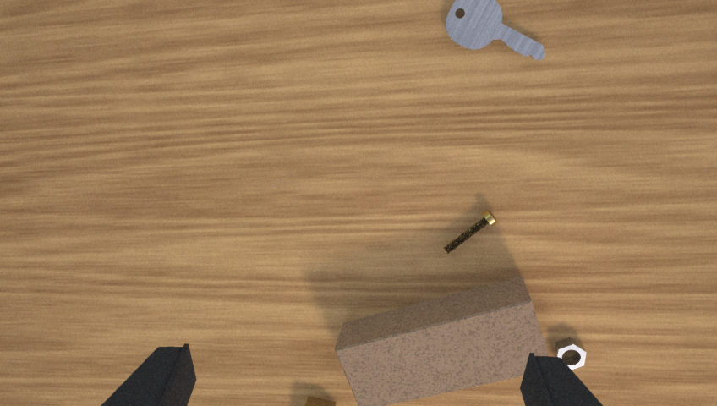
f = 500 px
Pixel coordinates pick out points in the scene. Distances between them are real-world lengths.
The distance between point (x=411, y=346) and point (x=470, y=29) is 5.6 inches.
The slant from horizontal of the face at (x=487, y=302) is 90 degrees.
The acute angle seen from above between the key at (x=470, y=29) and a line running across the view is 26 degrees.
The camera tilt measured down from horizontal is 71 degrees.
